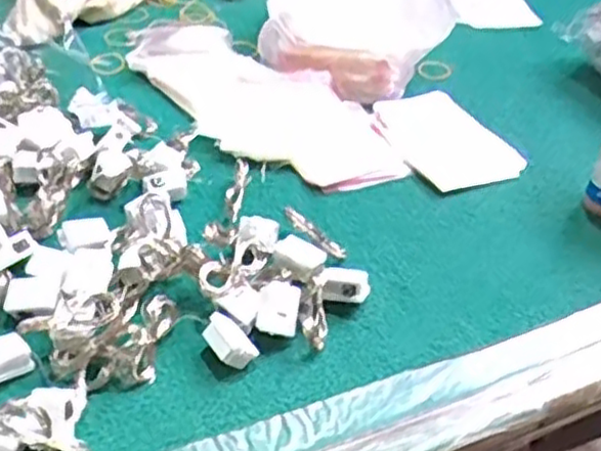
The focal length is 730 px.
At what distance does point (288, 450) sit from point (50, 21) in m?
0.42

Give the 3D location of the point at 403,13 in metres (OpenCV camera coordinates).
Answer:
(0.079, -0.162, 0.569)

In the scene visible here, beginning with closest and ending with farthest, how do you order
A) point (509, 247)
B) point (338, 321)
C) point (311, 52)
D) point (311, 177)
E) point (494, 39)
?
1. point (338, 321)
2. point (509, 247)
3. point (311, 177)
4. point (311, 52)
5. point (494, 39)

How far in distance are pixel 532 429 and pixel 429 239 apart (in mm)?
140

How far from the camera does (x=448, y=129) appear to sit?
0.56 metres

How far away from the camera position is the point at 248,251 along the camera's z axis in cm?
41.3

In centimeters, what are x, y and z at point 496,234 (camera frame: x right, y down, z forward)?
(13.0, 0.6, 48.6)

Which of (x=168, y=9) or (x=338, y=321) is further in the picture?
(x=168, y=9)

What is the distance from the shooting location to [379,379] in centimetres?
38.1

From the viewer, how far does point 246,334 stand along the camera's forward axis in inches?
15.21

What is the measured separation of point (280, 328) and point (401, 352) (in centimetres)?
6.8

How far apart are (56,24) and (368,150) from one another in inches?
10.73

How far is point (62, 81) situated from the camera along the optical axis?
0.56 metres

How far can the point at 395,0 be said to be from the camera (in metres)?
0.57

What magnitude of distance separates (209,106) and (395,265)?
20.0 cm

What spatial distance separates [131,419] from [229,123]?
25.9cm

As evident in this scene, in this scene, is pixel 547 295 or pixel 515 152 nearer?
pixel 547 295

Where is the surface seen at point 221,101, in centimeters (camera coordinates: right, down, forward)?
(-6.0, -9.4, 56.0)

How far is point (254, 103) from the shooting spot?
0.56m

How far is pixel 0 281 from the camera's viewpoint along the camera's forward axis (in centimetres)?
39.5

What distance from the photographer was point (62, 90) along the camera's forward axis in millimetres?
560

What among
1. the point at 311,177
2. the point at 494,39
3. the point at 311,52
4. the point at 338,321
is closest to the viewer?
the point at 338,321
